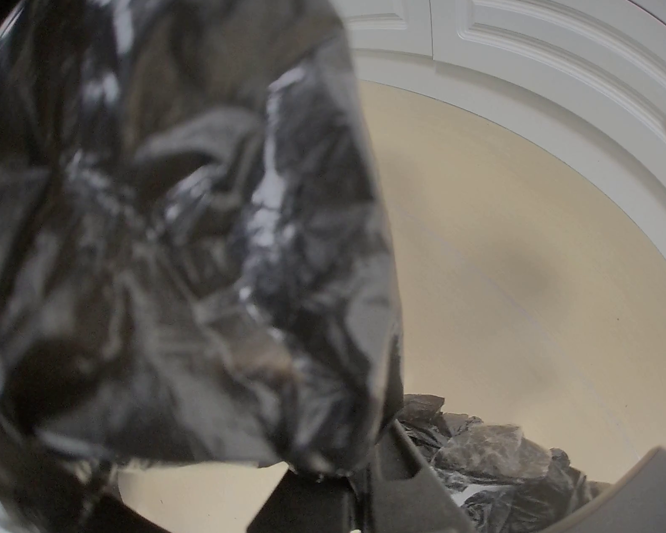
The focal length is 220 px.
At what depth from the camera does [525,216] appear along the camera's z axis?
185mm

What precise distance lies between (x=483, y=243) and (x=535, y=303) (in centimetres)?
7.7

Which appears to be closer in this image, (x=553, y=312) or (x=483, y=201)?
(x=553, y=312)

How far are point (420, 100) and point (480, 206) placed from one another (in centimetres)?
28.3

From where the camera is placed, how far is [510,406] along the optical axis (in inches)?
4.63

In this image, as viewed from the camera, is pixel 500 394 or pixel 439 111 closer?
pixel 500 394

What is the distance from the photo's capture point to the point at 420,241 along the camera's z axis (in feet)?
0.69

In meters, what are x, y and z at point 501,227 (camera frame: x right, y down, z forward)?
(0.177, -0.045, 0.189)

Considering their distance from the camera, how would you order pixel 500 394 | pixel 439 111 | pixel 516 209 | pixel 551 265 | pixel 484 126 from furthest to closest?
1. pixel 439 111
2. pixel 484 126
3. pixel 516 209
4. pixel 551 265
5. pixel 500 394

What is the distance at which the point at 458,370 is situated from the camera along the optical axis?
0.15m

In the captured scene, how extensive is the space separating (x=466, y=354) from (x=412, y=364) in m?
0.05

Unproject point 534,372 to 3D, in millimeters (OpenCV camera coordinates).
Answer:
(165, 86, 122)

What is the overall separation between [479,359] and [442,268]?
0.09m

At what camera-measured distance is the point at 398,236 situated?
21.9 centimetres

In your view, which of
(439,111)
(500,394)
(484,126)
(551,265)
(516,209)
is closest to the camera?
(500,394)

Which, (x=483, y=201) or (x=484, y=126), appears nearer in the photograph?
(x=483, y=201)

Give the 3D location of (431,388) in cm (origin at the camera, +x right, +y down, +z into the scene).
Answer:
(7.7, 9.6, 14.6)

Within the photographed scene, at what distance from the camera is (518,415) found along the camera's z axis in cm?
11.1

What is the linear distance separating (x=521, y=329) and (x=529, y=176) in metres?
0.20

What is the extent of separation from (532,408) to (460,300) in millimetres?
113

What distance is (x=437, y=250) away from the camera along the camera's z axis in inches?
7.88

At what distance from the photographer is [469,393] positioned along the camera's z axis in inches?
5.29

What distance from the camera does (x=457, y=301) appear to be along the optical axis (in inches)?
6.80
